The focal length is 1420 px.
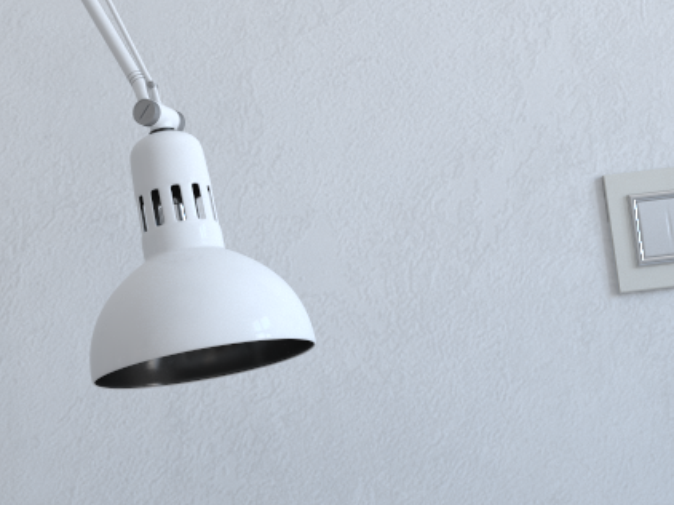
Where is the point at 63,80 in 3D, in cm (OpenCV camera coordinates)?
(-29, -18, 154)

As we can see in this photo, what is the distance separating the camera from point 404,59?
155cm

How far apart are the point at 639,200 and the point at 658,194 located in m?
0.02

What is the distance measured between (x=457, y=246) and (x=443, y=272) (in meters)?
0.03

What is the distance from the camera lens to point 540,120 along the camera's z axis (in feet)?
5.07

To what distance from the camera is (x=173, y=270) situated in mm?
1197

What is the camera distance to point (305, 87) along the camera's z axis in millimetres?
1548

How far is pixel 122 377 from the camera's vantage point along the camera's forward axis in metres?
1.30

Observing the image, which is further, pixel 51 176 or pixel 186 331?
pixel 51 176

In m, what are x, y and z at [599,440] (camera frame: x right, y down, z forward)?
(0.28, 0.20, 1.48)

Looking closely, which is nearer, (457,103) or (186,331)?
(186,331)

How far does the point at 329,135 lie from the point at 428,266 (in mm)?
176

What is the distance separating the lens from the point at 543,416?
4.88 feet

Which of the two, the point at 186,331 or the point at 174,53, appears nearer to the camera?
the point at 186,331

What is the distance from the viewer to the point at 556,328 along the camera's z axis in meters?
1.50

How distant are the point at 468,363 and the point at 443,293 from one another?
0.26 feet

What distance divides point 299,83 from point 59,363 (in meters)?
0.39

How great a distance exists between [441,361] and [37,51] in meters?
0.54

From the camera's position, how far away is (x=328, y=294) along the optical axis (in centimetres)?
151

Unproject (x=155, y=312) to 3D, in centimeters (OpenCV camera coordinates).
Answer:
(-15, 5, 117)

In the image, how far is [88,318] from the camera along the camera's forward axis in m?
1.50
